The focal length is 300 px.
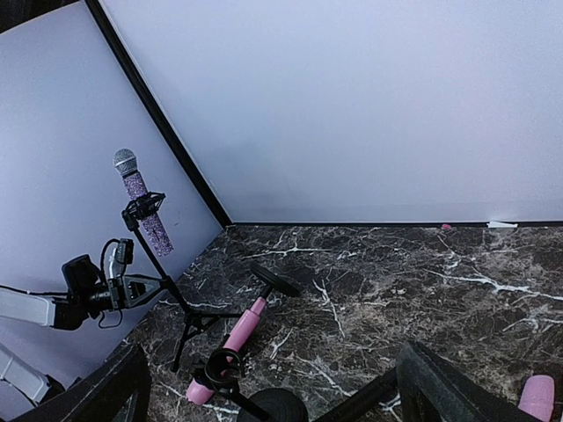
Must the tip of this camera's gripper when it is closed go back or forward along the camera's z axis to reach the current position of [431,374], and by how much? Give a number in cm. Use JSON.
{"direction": "back", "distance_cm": 2.2}

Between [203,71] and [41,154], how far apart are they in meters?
0.49

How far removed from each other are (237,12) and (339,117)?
0.30m

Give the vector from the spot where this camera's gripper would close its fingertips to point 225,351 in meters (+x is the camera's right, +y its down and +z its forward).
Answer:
(-0.049, 0.090, 0.189)

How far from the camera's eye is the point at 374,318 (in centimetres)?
46.2

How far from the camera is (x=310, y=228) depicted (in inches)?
30.69

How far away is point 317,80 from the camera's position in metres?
0.54

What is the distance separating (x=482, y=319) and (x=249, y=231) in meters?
0.69

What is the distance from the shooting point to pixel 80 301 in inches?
20.31

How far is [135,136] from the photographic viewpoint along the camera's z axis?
846mm

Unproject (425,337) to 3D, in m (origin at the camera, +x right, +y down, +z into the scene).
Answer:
(0.227, 0.187, 0.385)

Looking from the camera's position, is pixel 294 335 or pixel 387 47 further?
pixel 294 335

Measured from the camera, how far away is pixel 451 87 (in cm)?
40.5

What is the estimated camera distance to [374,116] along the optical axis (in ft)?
1.72

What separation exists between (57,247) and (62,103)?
40.4 cm

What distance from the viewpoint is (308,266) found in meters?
0.66

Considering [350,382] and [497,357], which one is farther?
[350,382]

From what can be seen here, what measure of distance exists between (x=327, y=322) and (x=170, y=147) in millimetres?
730

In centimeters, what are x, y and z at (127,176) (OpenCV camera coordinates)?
(-29.0, -7.1, 55.2)

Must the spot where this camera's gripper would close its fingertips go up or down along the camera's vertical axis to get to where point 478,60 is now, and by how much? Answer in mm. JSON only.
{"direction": "up", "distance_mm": 285}

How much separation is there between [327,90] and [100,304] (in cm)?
63.0

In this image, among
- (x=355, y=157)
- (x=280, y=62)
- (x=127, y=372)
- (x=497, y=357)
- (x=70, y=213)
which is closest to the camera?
(x=127, y=372)

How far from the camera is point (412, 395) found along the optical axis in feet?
0.27

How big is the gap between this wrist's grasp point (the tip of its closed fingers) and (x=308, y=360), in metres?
0.41

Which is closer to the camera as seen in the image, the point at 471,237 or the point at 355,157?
the point at 471,237

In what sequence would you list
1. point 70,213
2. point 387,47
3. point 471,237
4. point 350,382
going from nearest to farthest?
1. point 350,382
2. point 387,47
3. point 471,237
4. point 70,213

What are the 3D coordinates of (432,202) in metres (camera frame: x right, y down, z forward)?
(0.326, -0.019, 0.561)
